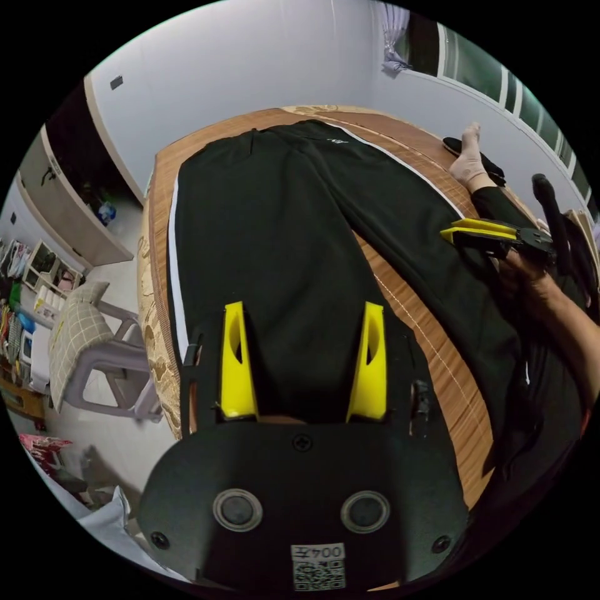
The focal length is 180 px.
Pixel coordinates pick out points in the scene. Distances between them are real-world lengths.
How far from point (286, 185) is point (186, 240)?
212 mm

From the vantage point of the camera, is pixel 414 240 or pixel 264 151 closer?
pixel 414 240

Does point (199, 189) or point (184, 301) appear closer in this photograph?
point (184, 301)

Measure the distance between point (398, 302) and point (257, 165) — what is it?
430 millimetres

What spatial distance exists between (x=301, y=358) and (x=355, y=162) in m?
0.490

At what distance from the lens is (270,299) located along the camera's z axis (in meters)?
0.215

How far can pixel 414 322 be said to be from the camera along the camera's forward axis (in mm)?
210

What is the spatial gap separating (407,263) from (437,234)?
0.422 feet

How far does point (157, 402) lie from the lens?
0.190m

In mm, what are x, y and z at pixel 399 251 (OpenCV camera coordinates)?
(147, -83, 239)

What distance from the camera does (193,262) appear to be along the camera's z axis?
0.237 m

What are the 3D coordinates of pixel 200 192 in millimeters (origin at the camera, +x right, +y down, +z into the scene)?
(-230, -254, 309)

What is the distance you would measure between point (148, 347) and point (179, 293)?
4.22 inches

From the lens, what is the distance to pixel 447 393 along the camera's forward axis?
0.168 m

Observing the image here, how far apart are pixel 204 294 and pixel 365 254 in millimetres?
240

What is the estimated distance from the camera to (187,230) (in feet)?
0.865

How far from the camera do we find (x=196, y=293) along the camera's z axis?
216mm

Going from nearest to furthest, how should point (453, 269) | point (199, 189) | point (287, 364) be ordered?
1. point (287, 364)
2. point (453, 269)
3. point (199, 189)

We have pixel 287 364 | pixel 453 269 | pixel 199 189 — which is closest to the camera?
pixel 287 364

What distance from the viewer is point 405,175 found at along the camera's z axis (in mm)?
338

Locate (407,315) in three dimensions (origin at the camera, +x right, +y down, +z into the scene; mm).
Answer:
(142, 14, 213)

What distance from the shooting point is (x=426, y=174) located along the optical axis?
1.231ft
